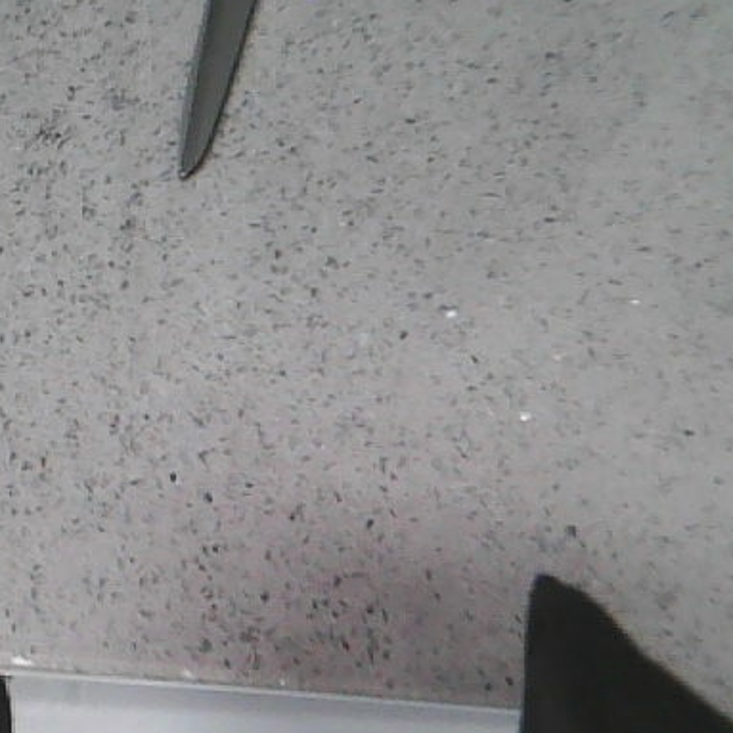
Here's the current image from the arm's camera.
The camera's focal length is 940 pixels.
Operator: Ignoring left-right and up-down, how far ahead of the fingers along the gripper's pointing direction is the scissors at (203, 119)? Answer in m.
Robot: 0.185 m.
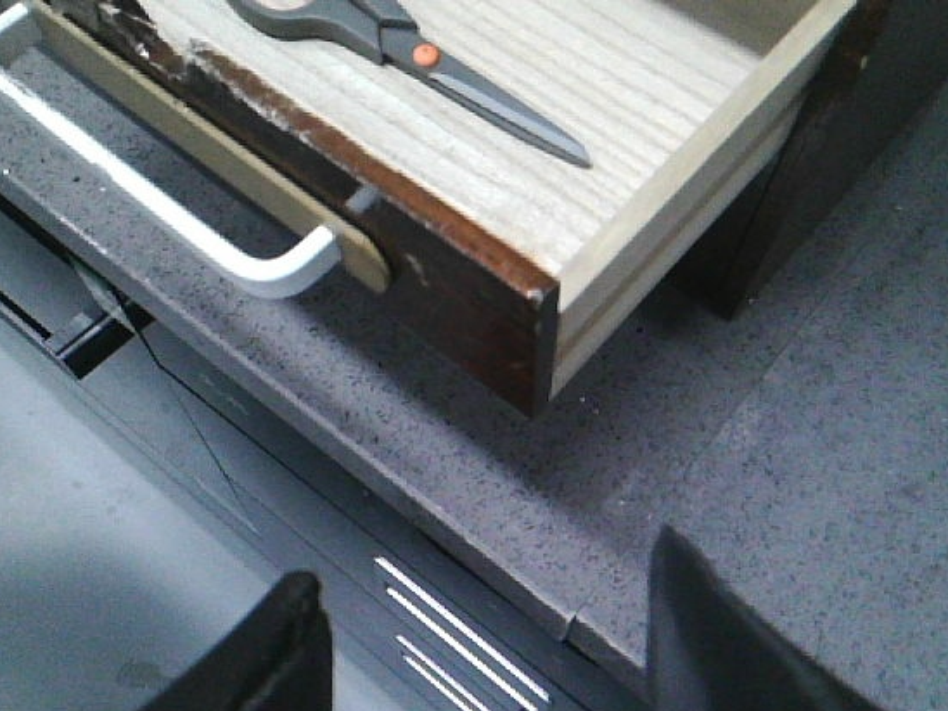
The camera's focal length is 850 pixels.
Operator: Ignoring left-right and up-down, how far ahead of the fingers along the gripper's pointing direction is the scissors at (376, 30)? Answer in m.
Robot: 0.273 m.
